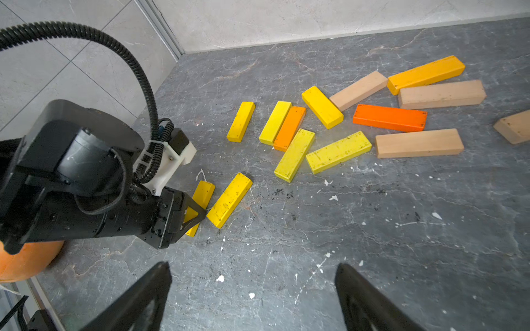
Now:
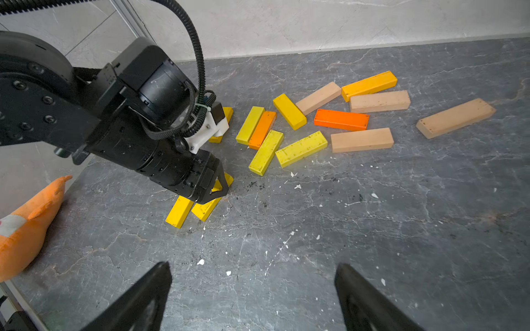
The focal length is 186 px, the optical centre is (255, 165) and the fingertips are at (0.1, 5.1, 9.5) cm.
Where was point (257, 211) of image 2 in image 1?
[284, 224]
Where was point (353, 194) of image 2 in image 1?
[407, 211]
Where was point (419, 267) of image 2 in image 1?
[507, 319]
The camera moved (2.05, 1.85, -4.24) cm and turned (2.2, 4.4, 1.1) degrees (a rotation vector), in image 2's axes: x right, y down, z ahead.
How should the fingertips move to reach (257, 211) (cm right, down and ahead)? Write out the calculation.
In image 1: (284, 224)
Lens distortion: small
With the camera's turn undone = (284, 224) rotated by (-2.2, -4.4, -1.1) degrees = (271, 231)
Parallax in y = 231 − 211 = 20 px
Pixels from centre = 231 − 165 = 66 px
Depth = (focal length × move down − pixels from centre × move ahead) ÷ parallax = (186 × 1.85 − 66 × (-4.24)) ÷ 20 = (344.1 − (-279.84)) ÷ 20 = 623.94 ÷ 20 = 31.2 cm
Right of the camera ≈ 0.3 cm
Down from the camera ≈ 7.1 cm
From the fingertips = (right, down, depth) − fingertips = (0.3, 7.1, 31.2) − (0.1, 5.1, 9.5) = (0.2, 2.0, 21.7) cm
Would closing now pinch that exact spot? no
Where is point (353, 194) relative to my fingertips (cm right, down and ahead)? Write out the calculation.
In image 1: (407, 211)
Lens distortion: small
With the camera's turn undone = (407, 211) rotated by (-2.2, -4.4, -1.1) degrees = (387, 213)
Parallax in x = 387 − 353 = 34 px
Pixels from centre = 387 − 255 = 132 px
Depth = (focal length × move right − pixels from centre × move ahead) ÷ parallax = (186 × 2.05 − 132 × (-4.24)) ÷ 34 = (381.3 − (-559.68)) ÷ 34 = 940.98 ÷ 34 = 27.7 cm
Right of the camera ≈ 14.8 cm
Down from the camera ≈ 4.0 cm
From the fingertips = (right, down, depth) − fingertips = (14.8, 4.0, 27.7) − (0.1, 5.1, 9.5) = (14.7, -1.1, 18.2) cm
Would closing now pinch that exact spot? no
